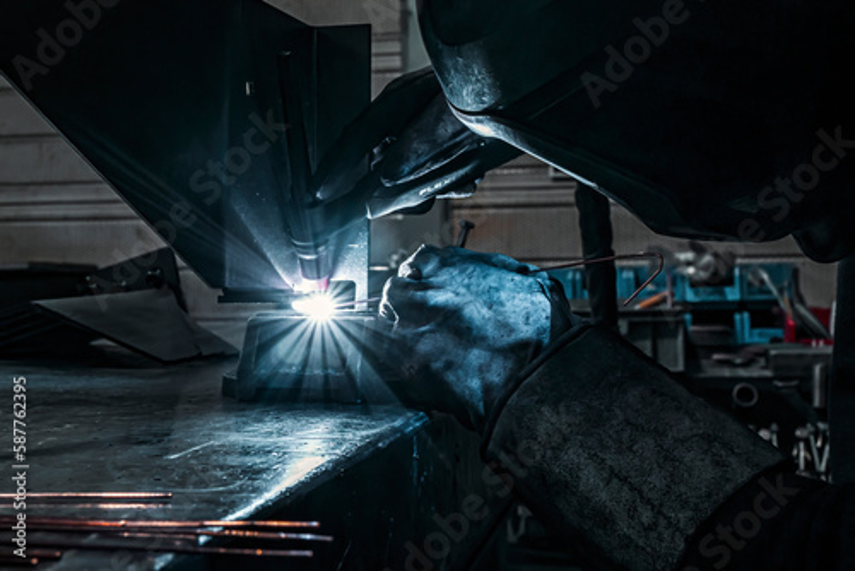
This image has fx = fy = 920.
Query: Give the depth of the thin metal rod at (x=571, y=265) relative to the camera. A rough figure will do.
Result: 78 cm.
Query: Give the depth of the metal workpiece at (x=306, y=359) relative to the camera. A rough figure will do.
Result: 80 cm.
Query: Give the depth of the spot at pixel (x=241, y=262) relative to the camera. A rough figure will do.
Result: 89 cm.
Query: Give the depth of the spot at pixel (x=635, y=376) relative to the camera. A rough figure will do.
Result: 61 cm.
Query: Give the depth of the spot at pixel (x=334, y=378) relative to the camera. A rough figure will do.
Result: 79 cm.
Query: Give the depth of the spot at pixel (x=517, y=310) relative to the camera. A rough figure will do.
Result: 67 cm.
